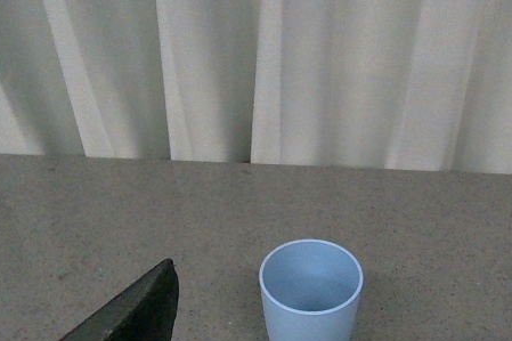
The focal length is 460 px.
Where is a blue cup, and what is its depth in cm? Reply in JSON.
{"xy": [311, 278], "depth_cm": 39.3}
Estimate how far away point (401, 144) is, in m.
0.660
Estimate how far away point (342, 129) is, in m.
0.668
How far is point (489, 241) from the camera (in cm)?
54.6
